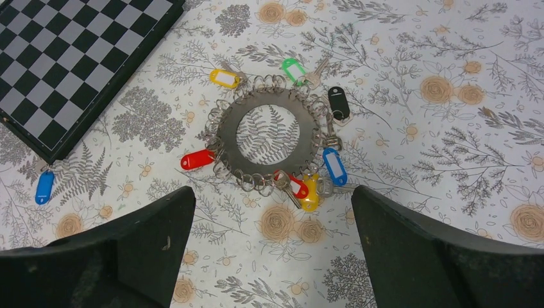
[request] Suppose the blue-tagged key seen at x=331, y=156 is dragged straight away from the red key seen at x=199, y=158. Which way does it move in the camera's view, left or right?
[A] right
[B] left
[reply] [A] right
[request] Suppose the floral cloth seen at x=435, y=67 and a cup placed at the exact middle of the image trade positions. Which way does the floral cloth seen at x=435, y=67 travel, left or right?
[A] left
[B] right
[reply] [A] left
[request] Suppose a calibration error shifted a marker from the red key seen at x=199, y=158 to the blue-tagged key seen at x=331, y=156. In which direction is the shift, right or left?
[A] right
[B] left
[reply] [A] right
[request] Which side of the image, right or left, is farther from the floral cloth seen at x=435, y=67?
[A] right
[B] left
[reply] [B] left
